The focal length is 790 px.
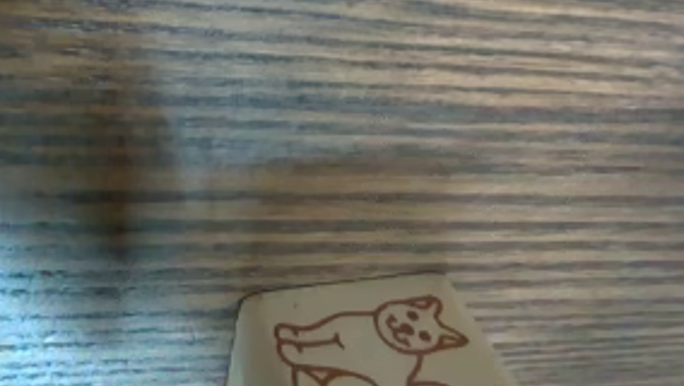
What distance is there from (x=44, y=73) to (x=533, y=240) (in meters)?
0.072

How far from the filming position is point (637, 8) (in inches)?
3.77

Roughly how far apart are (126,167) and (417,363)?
0.045 metres

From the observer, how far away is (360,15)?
0.271 feet

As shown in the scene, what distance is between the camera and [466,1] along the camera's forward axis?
0.284 feet

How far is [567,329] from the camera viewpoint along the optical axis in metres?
0.133

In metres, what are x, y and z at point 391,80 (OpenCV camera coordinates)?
(0.005, -0.012, 0.089)

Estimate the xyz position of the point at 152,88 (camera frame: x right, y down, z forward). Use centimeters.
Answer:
(-1.9, -1.1, 7.8)

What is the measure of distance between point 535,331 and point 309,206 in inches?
2.07

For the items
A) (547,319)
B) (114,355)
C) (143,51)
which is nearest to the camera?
(143,51)

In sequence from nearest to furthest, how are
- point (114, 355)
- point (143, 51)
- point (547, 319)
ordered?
point (143, 51), point (114, 355), point (547, 319)

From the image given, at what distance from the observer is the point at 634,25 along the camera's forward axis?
97mm

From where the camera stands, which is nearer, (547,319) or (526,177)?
(526,177)

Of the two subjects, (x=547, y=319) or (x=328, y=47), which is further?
(x=547, y=319)

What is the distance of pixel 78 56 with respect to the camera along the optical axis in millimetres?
73

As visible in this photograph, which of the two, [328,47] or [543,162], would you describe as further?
[543,162]

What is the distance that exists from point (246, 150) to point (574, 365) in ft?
0.264

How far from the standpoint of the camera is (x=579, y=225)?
0.384 ft

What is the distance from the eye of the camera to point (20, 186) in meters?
0.080

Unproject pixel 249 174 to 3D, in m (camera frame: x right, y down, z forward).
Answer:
(-0.011, -0.002, 0.090)

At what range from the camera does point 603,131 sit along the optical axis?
0.107 metres

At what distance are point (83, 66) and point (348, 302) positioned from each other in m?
0.049

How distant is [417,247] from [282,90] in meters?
0.034
